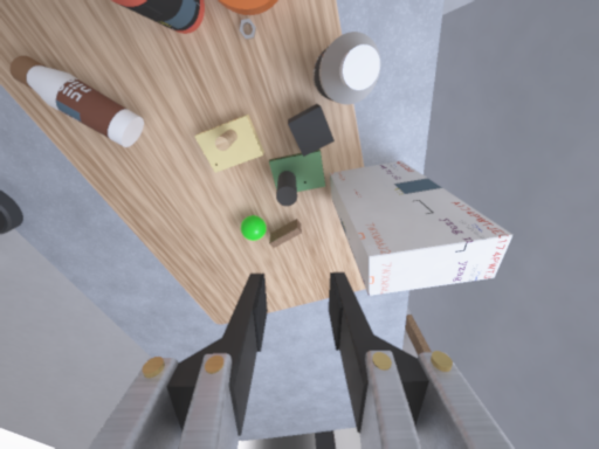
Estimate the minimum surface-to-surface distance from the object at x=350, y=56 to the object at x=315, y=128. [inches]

0.4

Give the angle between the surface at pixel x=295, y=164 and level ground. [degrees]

0

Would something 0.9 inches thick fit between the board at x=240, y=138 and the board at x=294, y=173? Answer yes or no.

no

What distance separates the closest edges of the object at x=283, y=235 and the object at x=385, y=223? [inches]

2.7

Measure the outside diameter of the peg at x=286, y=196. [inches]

1.1

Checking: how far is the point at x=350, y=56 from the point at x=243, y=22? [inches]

6.0

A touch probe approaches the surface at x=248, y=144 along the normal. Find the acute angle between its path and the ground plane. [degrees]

90

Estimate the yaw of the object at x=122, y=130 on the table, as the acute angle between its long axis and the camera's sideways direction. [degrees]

36

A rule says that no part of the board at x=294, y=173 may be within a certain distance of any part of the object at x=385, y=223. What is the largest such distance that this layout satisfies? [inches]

0.4

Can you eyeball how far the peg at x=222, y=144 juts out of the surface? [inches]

2.0

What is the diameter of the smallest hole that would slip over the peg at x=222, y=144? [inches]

0.6

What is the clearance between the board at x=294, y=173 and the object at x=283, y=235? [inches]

2.1

